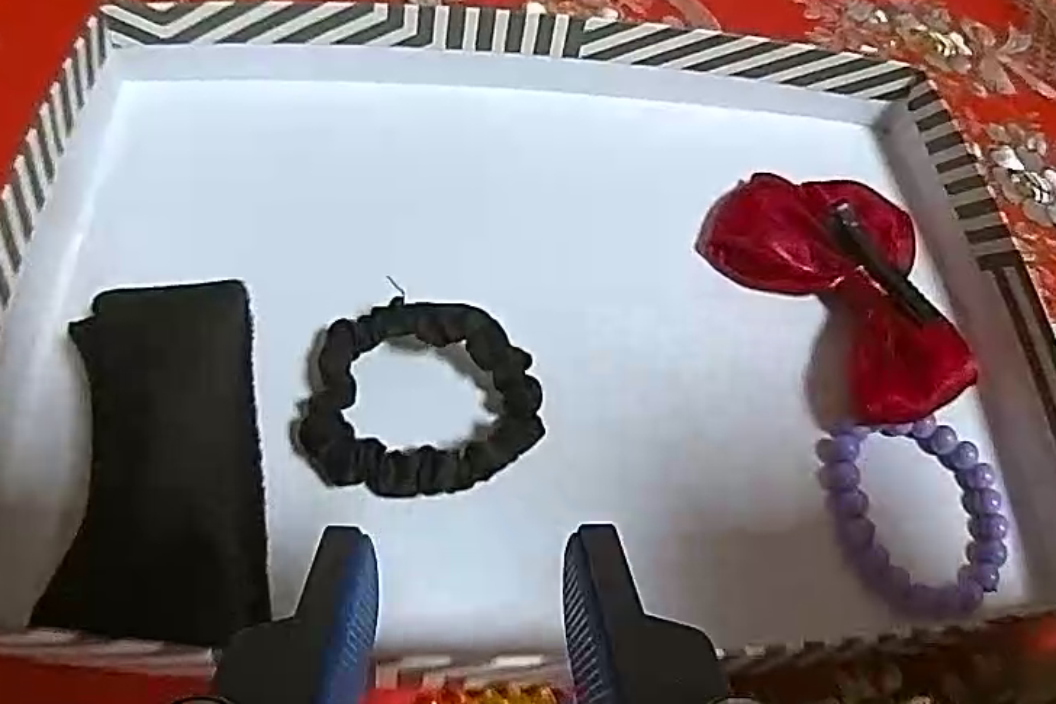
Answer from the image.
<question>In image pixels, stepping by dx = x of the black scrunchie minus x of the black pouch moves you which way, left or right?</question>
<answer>right</answer>
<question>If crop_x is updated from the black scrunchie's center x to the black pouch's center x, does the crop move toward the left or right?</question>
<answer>left</answer>
